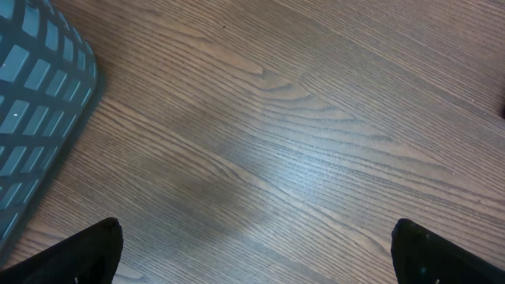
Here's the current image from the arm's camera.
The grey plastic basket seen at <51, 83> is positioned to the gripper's left.
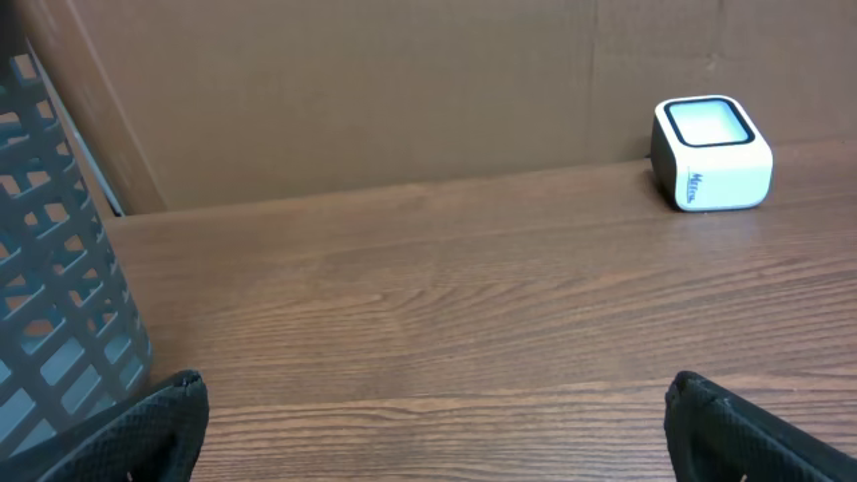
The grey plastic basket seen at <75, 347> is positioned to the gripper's left.
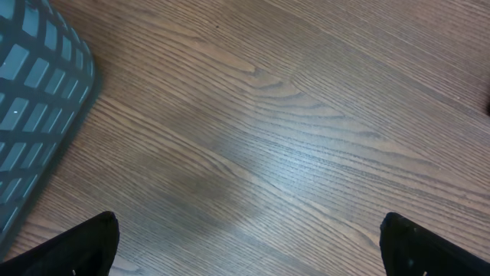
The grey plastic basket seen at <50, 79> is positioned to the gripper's left.
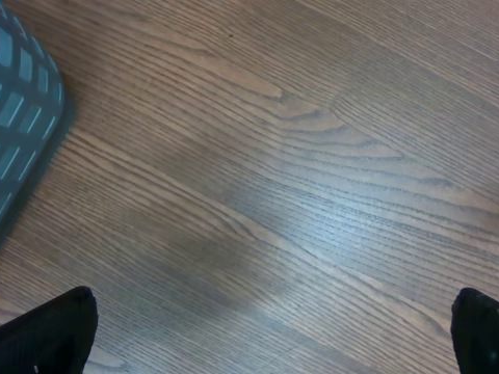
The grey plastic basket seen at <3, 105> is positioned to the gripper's left.
